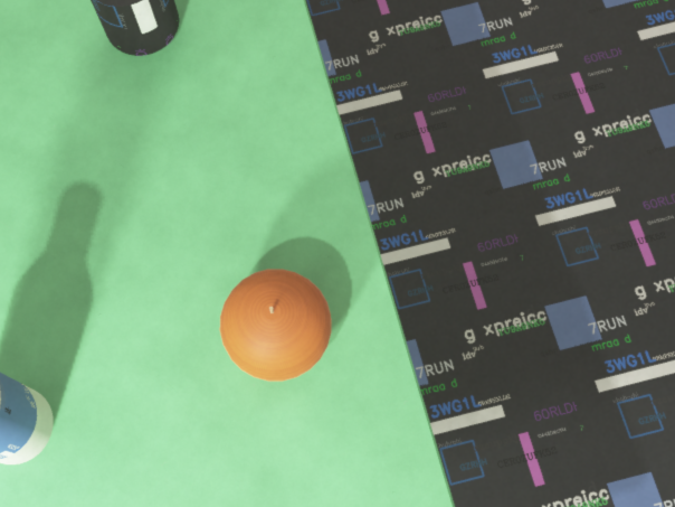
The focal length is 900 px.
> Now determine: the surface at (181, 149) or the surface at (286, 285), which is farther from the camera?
the surface at (181, 149)
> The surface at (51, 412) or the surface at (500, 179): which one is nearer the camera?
the surface at (51, 412)
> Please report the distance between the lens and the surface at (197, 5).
806 millimetres
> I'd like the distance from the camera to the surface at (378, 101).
1541 millimetres
